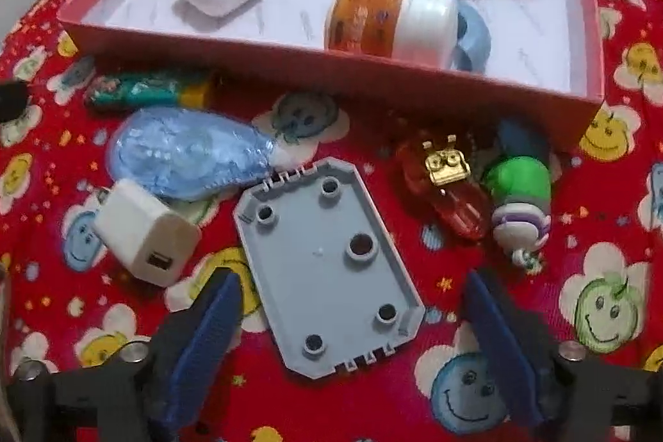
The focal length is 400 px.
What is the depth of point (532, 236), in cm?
11.2
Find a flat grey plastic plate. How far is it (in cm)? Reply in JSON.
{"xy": [328, 272], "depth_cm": 12.3}
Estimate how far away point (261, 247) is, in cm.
12.7
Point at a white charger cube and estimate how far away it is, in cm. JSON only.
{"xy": [146, 234], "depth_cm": 11.0}
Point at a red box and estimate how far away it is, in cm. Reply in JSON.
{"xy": [328, 77], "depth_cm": 14.4}
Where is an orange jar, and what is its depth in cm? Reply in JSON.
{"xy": [392, 22], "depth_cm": 12.6}
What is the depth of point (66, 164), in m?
0.162
